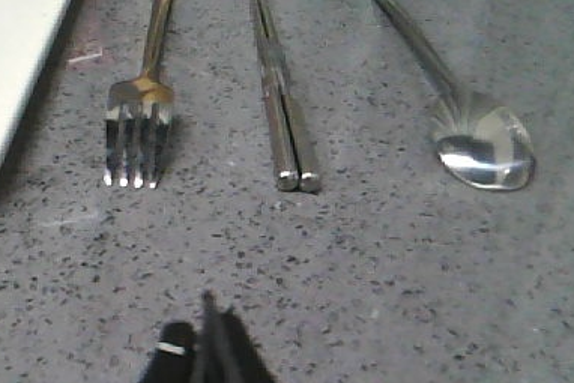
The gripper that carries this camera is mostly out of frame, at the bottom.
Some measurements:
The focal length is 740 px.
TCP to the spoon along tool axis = 0.191 metres
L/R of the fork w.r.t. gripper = Left
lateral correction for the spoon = Right
